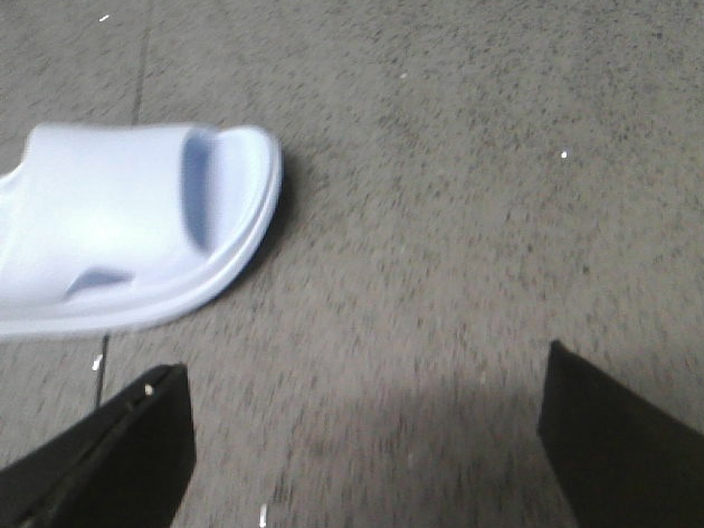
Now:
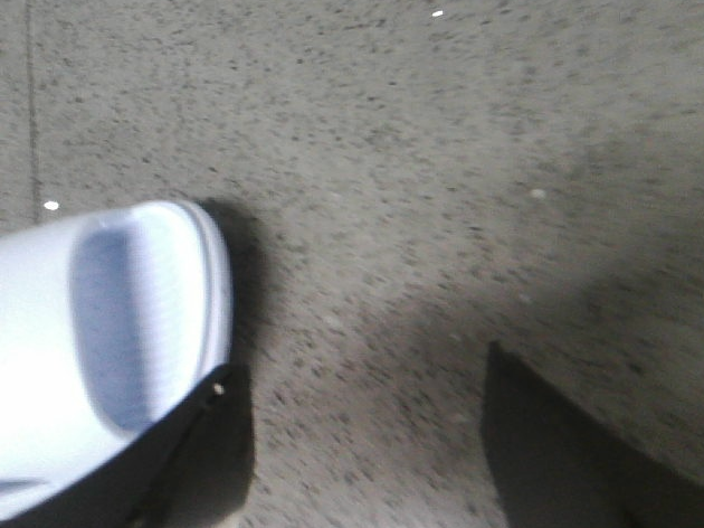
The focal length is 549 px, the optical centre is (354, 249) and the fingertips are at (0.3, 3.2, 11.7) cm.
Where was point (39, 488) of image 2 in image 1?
[128, 285]
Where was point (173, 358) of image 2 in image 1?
[227, 229]
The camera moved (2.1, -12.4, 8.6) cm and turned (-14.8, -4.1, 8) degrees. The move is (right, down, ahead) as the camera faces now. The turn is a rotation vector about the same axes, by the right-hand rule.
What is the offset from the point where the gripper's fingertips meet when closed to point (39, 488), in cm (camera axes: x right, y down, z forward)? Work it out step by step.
Same point in image 1: (128, 285)
Lens distortion: small
Corrected for the turn = (128, 285) rotated by (14.8, 4.1, -8) degrees = (168, 171)
Parallax in y = 171 − 488 = -317 px
Pixels from centre = 171 − 249 = -78 px
Depth = (focal length × move down − pixels from centre × move ahead) ÷ parallax = (549 × (-12.4) − (-78) × 8.6) ÷ (-317) = (-6807.6 − (-670.8)) ÷ (-317) = -6136.8 ÷ (-317) = 19.4 cm
Right of the camera ≈ -11.0 cm
Down from the camera ≈ 8.3 cm
Offset = (right, down, depth) − fingertips = (-11.0, 8.3, 19.4) − (0.3, 3.2, 11.7) = (-11.3, 5.1, 7.7) cm
Between the fingers? no
